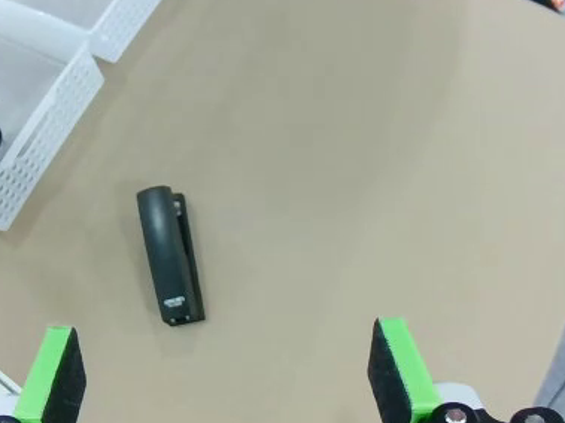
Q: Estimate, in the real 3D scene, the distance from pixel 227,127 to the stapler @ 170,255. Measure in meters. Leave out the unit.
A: 0.146
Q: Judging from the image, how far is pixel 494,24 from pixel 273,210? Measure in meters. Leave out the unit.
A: 0.305
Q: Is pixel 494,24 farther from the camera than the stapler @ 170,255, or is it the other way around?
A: pixel 494,24
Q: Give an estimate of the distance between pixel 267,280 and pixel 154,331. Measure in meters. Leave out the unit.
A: 0.109
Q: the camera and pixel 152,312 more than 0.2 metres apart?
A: Yes
